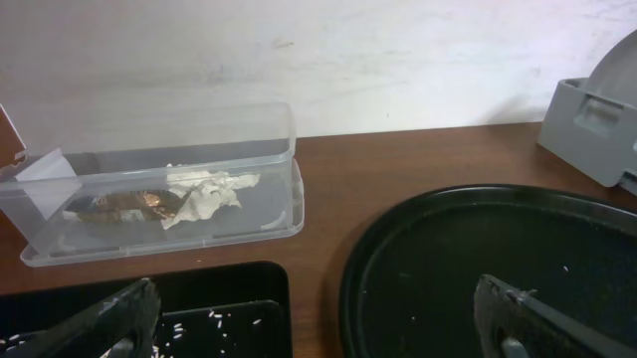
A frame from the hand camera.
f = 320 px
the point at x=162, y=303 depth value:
11.2 in
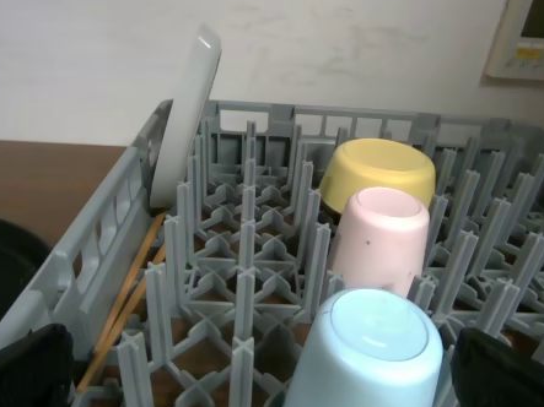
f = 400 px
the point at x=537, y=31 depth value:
21.3 in
